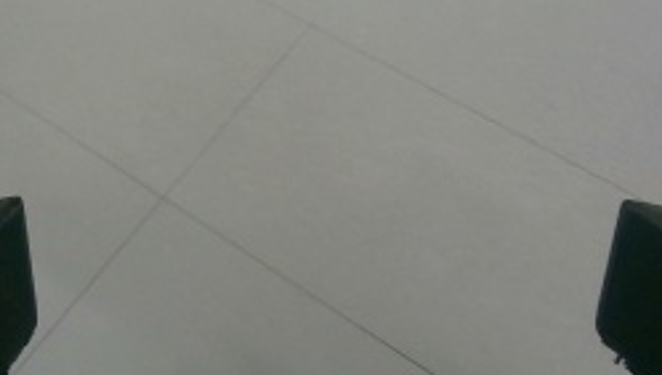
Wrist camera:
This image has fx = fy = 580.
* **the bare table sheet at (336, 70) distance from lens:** 222 millimeters.
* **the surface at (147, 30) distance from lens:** 220 millimeters.
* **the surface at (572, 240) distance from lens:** 202 millimeters.
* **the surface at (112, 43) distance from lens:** 215 millimeters.
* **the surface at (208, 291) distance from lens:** 178 millimeters.
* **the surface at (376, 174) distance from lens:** 204 millimeters.
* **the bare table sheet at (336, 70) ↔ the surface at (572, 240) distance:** 102 millimeters.
